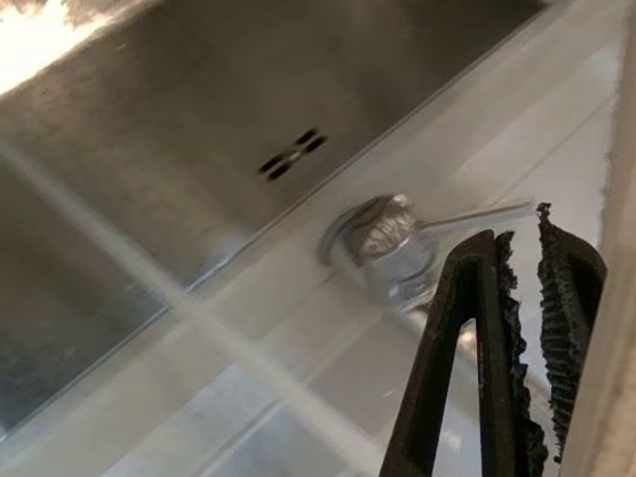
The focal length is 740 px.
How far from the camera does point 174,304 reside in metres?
0.465

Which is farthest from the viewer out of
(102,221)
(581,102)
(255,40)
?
(581,102)

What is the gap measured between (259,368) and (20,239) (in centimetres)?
16.9

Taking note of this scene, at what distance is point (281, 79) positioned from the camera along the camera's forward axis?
0.537 meters

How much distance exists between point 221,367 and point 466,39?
0.972ft

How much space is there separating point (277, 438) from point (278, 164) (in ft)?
0.614

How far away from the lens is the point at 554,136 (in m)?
0.617

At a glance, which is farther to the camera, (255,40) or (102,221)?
(255,40)

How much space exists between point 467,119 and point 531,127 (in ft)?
0.316

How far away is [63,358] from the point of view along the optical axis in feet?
1.488

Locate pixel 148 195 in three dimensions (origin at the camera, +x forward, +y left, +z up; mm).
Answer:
(499, 105, 27)

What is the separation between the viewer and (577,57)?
2.052 feet

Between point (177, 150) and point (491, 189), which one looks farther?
point (491, 189)

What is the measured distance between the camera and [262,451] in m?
0.511

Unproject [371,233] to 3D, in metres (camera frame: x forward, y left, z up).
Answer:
(0.445, -0.032, 0.003)

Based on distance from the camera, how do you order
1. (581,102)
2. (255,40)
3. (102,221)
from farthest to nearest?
(581,102), (255,40), (102,221)

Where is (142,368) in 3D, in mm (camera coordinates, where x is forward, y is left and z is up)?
(455, 101, -77)

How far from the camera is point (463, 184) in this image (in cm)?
59.6

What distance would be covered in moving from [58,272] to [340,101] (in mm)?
212

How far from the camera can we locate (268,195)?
496mm

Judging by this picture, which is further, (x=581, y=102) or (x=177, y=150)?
(x=581, y=102)

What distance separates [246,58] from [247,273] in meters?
0.164

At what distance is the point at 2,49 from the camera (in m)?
0.521
